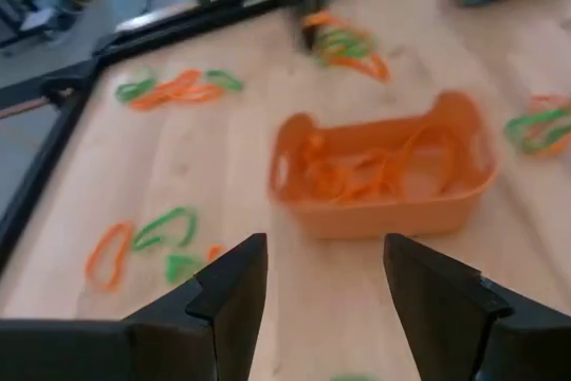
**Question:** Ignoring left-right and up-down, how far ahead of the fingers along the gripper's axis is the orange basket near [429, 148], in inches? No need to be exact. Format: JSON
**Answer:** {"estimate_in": 8}

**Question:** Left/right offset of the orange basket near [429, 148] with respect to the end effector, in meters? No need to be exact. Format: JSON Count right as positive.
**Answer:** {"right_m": 0.10}

